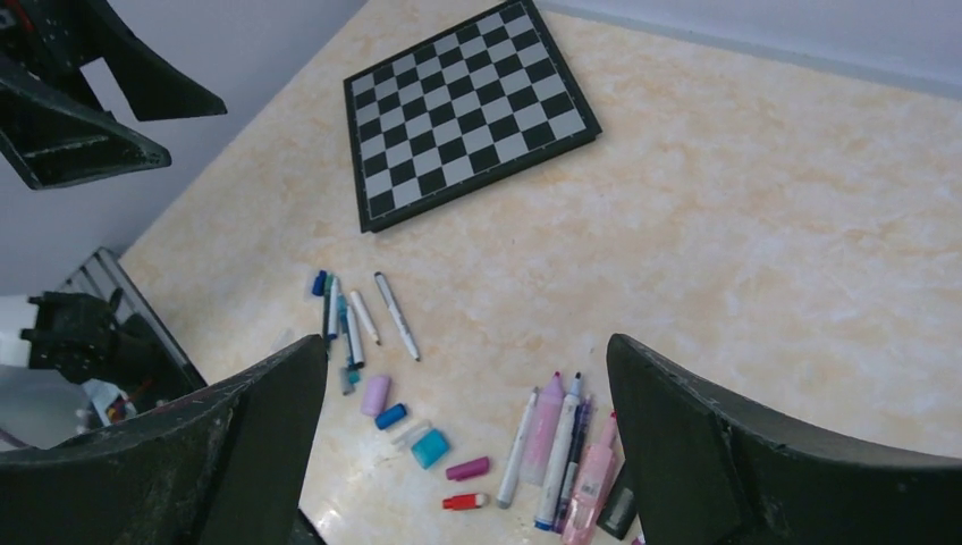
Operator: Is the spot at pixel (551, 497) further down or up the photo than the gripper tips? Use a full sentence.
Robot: In the photo, the spot at pixel (551, 497) appears further down.
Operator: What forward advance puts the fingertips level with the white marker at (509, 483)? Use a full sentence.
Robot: Measured along the approach axis, the fingertips are short of the white marker at (509, 483) by 60 millimeters.
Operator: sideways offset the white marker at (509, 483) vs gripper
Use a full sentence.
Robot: With respect to the gripper tips, the lateral displacement of the white marker at (509, 483) is 29 millimeters to the right.
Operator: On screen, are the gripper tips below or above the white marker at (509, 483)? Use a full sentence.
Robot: In the image, the gripper tips are above the white marker at (509, 483).
